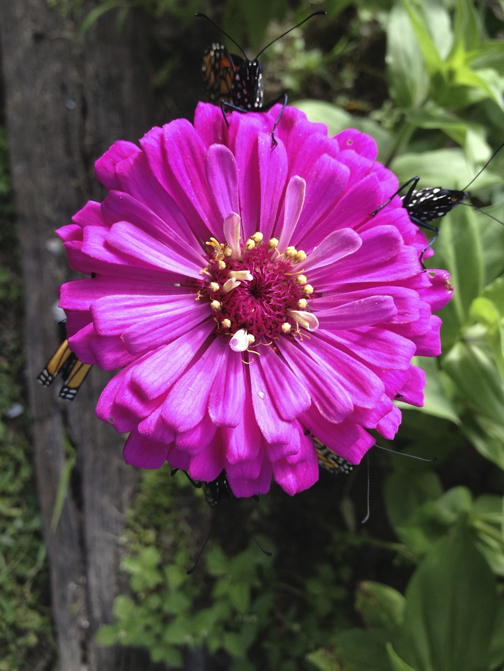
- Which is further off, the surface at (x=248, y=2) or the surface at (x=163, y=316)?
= surface at (x=248, y=2)
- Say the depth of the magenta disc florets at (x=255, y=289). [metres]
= 0.152
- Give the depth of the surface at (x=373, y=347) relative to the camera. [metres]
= 0.137
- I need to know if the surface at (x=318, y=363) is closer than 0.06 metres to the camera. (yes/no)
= no
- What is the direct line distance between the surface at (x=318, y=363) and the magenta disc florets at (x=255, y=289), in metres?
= 0.025
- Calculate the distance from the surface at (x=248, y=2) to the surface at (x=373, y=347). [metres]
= 0.151
